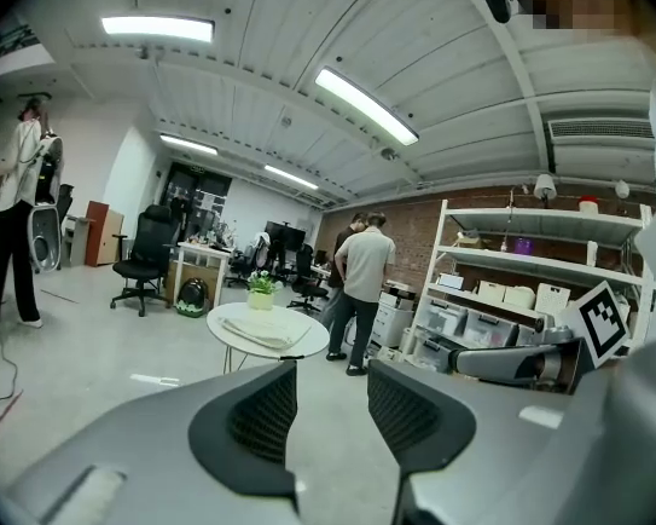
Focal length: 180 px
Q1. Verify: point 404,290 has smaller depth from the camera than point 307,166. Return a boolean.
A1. true

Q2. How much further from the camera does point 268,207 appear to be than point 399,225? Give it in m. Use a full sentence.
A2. The camera's distance to point 268,207 is greater than its distance to point 399,225 by 1.68 m.

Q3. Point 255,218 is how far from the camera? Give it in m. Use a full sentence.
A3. The depth of point 255,218 is 4.73 m.

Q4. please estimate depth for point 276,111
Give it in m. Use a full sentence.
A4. Point 276,111 has a depth from the camera of 2.24 m.

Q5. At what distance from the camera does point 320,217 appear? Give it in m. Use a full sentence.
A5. Along the camera's viewing axis, point 320,217 is 5.67 m out.

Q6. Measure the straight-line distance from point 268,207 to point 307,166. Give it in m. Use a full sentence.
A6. The Euclidean distance from point 268,207 to point 307,166 measures 1.68 m.

